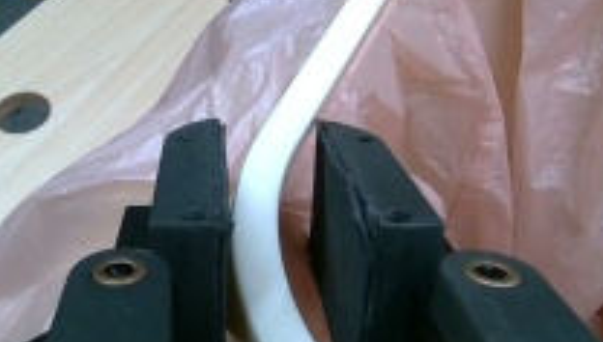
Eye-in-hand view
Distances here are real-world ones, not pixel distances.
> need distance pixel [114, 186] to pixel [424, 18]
~3.6 inches
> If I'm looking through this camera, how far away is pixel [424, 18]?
~6.5 inches
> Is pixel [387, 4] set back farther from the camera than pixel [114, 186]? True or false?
true
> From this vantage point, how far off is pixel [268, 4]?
~6.2 inches
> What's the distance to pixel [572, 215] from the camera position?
~7.6 inches
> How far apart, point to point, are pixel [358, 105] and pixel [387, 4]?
~1.4 inches
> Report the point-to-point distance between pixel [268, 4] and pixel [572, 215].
~4.3 inches
